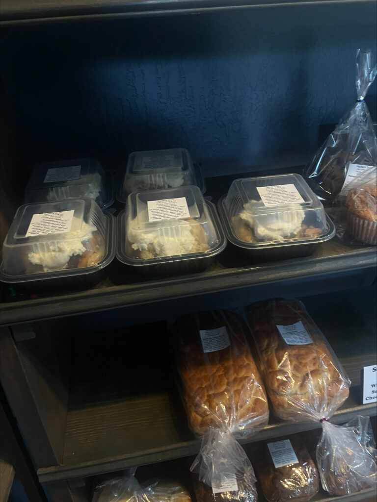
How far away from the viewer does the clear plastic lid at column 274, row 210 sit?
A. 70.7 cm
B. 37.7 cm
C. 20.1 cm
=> A
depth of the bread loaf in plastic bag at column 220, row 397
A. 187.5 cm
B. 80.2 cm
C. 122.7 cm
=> B
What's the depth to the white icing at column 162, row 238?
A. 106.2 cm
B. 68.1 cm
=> B
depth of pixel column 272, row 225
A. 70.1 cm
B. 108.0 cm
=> A
